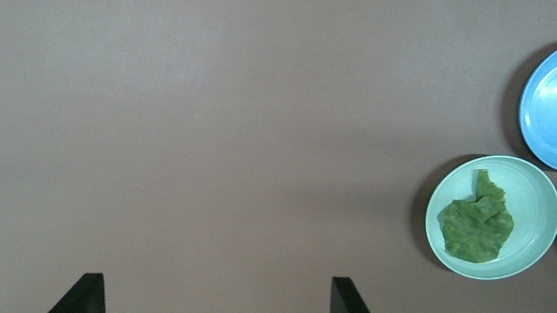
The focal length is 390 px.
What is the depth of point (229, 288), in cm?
65.4
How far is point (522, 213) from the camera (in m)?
0.599
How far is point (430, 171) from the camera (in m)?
0.605
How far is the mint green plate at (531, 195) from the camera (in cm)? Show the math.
Real size ≈ 19.8 cm
Edges: (490, 156), (490, 278)
Size in the image = 278 − 156 = 122 px
Distance = focal length × real size ÷ size in the image = 390 × 19.8 ÷ 122 = 63.3 cm
